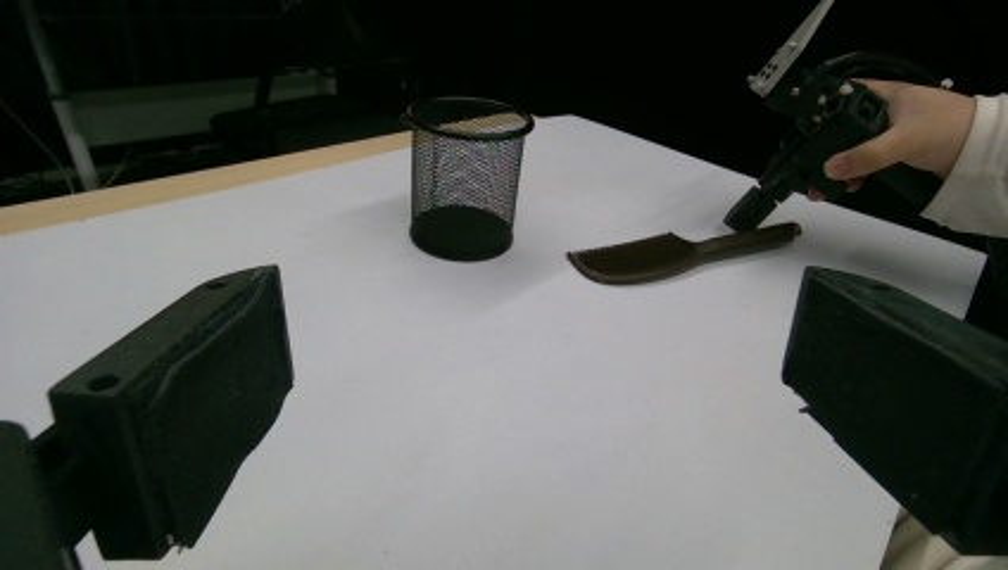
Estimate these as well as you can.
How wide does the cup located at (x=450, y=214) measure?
7.4 centimeters.
